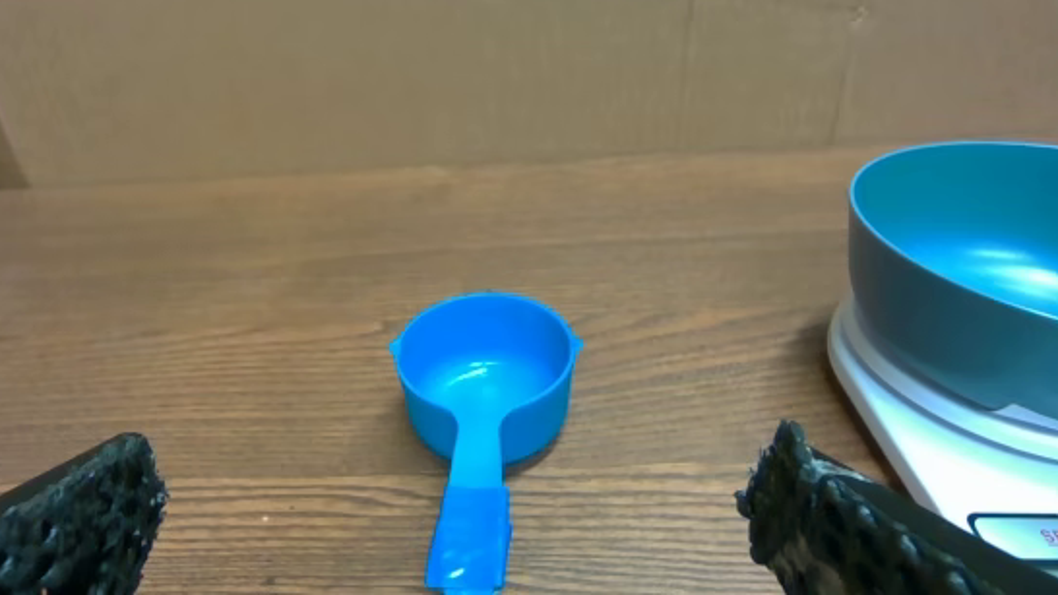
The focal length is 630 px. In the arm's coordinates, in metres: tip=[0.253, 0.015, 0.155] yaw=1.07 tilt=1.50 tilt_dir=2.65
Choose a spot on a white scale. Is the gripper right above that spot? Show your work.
White scale: at (991, 466)
Going straight down, the gripper lands: below the image
Error right in the image ≈ 0.204 m
Error up in the image ≈ 0.110 m
Image right, in the arm's axes = (cos(yaw), sin(yaw)) = (cos(1.07), sin(1.07)) = (0.480, 0.877)
Image up, in the arm's axes = (-sin(yaw), cos(yaw)) = (-0.877, 0.480)
Move = error right · image right + error up · image up = 0.204 · (0.480, 0.877) + 0.110 · (-0.877, 0.480) = (0.001, 0.232) m
New position = tip + move = (0.253, 0.015) + (0.001, 0.232) = (0.254, 0.247) m
Length of the move = √(0.001² + 0.232²) = 0.232 m
Lined up (within 0.02 m)? 0.232 ≥ 0.02, so no
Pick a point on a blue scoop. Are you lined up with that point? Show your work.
Blue scoop: at (487, 351)
Going straight down, the gripper lands: below the image
Error right in the image ≈ 0.002 m
Error up in the image ≈ 0.207 m
Image right, in the arm's axes = (cos(yaw), sin(yaw)) = (cos(1.07), sin(1.07)) = (0.480, 0.877)
Image up, in the arm's axes = (-sin(yaw), cos(yaw)) = (-0.877, 0.480)
Move = error right · image right + error up · image up = 0.002 · (0.480, 0.877) + 0.207 · (-0.877, 0.480) = (-0.181, 0.101) m
New position = tip + move = (0.253, 0.015) + (-0.181, 0.101) = (0.072, 0.116) m
Length of the move = √((-0.181)² + 0.101²) = 0.207 m
Lined up (within 0.02 m)? 0.207 ≥ 0.02, so no
